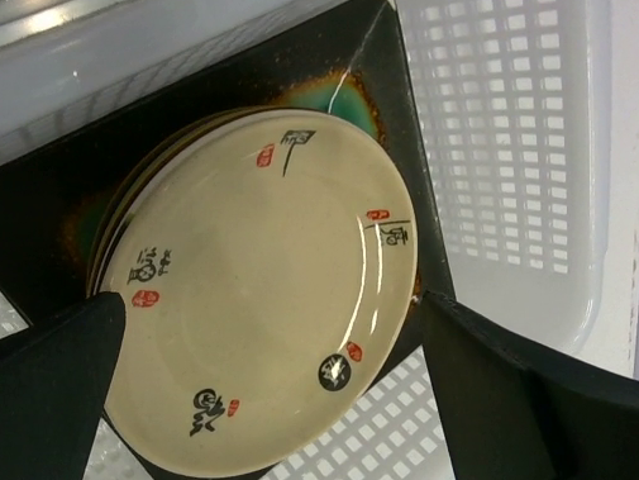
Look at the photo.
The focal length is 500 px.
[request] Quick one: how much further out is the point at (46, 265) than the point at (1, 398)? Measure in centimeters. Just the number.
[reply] 9.2
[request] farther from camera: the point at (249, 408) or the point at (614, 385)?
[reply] point at (249, 408)
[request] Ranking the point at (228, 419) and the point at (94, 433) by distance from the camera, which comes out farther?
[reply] point at (228, 419)
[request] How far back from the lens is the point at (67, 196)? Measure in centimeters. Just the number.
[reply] 17.4
